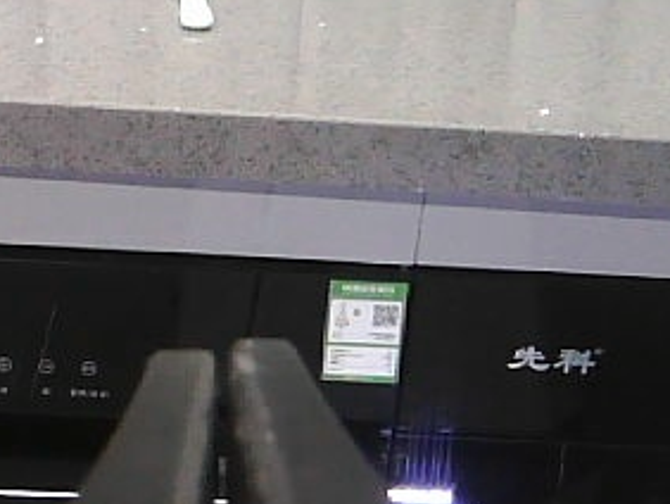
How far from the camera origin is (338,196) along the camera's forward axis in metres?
0.647

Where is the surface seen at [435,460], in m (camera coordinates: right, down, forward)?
(0.058, 0.122, 0.733)

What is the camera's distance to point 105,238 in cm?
64.6

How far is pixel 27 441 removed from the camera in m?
0.699

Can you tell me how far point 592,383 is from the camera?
72.0cm

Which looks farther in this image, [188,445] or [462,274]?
[462,274]

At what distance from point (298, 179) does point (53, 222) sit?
0.136 m

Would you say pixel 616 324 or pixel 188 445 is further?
pixel 616 324

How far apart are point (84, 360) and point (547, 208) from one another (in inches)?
10.75

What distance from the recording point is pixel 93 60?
67.5cm

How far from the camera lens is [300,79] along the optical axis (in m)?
0.677

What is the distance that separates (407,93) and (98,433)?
0.268 meters

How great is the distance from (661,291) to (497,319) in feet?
0.301

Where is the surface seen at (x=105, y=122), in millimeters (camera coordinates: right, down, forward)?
(-119, -67, 607)

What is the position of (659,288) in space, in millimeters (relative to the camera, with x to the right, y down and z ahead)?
(180, 19, 695)

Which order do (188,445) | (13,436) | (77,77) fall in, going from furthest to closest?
(13,436), (77,77), (188,445)

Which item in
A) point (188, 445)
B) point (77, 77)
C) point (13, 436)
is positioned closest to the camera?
point (188, 445)

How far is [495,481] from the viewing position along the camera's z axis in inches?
29.28

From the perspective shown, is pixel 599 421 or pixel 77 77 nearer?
pixel 77 77

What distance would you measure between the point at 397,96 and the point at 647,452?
0.863 ft

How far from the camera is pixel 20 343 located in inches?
26.39

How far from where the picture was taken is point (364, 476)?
0.094 meters

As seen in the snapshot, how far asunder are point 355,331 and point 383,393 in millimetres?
44
